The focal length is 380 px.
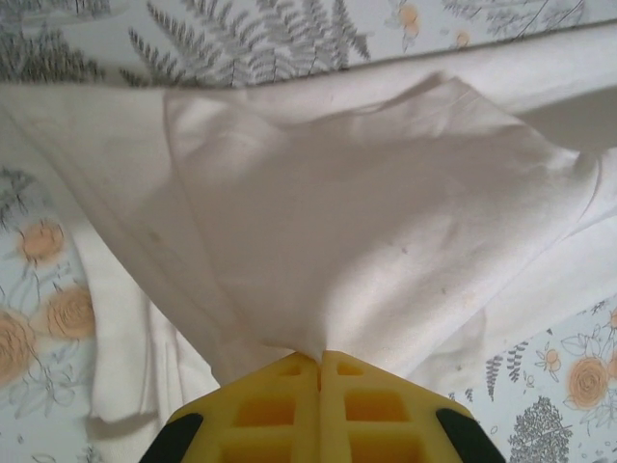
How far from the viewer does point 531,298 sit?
269 millimetres

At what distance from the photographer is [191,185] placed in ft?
0.592

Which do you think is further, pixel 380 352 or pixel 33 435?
pixel 33 435

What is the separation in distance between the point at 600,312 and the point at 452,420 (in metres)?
0.306

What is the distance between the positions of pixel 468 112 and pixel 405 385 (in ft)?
0.709

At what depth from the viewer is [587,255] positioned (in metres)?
0.281

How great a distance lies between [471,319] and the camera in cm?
25.3

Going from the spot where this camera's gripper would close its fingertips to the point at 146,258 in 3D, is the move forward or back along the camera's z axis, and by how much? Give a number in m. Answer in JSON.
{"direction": "forward", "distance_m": 0.068}

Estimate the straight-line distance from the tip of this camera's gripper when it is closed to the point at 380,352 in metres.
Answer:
0.043

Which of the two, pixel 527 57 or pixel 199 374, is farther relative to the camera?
pixel 527 57

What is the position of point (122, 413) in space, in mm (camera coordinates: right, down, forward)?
(-99, 95, 194)

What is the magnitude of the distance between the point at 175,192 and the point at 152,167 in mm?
18

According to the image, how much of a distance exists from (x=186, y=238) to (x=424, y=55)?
0.191 metres

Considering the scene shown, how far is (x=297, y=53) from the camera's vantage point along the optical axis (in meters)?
0.219

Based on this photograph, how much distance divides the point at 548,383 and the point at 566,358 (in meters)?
0.024

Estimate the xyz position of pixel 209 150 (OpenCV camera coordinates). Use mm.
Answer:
(-52, -41, 189)

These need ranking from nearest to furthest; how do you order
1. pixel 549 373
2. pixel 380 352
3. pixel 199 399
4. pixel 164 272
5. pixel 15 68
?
pixel 199 399 < pixel 380 352 < pixel 164 272 < pixel 15 68 < pixel 549 373

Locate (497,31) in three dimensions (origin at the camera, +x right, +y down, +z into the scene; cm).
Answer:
(13.0, -14.0, 25.9)

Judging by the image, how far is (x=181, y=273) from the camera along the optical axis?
0.512ft

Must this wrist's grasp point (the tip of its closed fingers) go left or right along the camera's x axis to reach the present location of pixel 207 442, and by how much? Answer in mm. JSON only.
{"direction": "left", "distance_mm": 18}

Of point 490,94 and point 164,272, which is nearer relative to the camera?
point 164,272

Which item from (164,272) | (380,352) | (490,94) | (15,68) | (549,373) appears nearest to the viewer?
(380,352)

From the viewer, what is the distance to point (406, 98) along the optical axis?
23.9cm

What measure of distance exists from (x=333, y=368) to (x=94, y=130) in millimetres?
168

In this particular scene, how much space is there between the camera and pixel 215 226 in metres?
0.169

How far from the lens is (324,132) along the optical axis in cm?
21.9

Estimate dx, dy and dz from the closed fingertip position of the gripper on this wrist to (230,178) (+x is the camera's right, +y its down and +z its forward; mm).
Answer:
(-42, -60, 91)
